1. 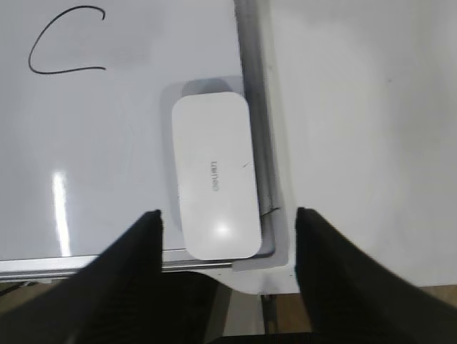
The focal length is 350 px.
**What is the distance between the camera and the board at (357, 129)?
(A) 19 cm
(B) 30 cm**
B

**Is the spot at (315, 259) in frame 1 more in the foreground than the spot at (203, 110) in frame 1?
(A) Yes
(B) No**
A

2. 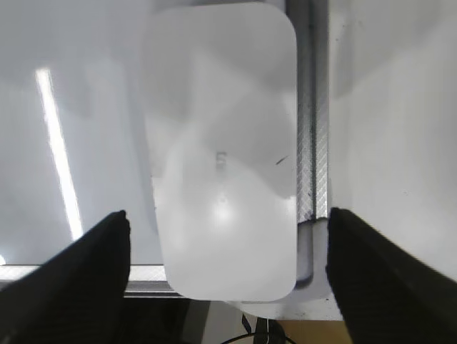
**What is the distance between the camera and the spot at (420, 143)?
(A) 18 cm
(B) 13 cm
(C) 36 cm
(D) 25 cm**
A

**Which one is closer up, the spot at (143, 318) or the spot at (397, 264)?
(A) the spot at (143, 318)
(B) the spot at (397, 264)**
B

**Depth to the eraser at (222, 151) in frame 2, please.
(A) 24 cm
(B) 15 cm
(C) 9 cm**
B

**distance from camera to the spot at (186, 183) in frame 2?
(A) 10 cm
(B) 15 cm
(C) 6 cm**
B

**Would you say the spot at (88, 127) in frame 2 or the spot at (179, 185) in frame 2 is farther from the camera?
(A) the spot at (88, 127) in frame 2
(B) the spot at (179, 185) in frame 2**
A

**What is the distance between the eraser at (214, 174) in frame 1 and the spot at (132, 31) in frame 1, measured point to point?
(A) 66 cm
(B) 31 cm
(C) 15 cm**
C

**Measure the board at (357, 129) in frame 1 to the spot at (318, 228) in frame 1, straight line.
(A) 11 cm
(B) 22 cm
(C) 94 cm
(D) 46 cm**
B

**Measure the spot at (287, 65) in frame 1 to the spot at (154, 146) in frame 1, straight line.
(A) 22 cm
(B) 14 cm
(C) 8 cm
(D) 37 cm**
B

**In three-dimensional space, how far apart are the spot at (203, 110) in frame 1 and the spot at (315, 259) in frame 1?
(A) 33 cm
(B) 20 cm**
B

